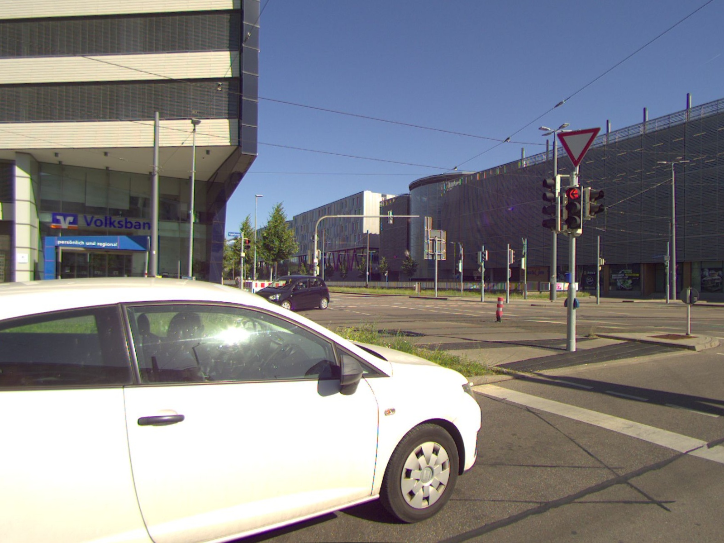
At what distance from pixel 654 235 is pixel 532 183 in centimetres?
2261

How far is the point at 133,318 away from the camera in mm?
2158

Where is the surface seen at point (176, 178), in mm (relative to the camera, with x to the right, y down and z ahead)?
(-13795, -6651, 32917)

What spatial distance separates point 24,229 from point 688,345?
32.6 meters

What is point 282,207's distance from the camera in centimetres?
3663

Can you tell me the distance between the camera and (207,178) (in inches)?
1327

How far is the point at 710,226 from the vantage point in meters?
55.2

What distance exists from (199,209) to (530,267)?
60640mm

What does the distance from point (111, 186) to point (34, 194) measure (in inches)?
176

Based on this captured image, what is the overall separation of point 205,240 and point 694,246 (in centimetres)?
5871

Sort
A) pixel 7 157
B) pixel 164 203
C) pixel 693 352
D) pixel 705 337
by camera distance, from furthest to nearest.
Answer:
pixel 164 203 > pixel 7 157 > pixel 705 337 > pixel 693 352

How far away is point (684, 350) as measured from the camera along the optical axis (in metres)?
9.18

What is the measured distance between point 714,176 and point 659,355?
199 feet

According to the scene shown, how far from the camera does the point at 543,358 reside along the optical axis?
7839 mm

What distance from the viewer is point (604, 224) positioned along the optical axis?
6689 centimetres

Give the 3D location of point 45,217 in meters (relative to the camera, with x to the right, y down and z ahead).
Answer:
(-20.75, -3.42, 28.95)

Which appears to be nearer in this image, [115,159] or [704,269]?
[115,159]

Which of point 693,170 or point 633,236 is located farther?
point 633,236

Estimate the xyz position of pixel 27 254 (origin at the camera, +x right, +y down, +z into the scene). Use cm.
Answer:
(-2047, -101, 2699)

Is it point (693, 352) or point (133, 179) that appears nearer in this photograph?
point (693, 352)

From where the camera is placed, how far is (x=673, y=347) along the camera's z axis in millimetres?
9393

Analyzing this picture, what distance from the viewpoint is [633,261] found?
209 ft

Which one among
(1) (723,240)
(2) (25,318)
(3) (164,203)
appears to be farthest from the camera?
(1) (723,240)
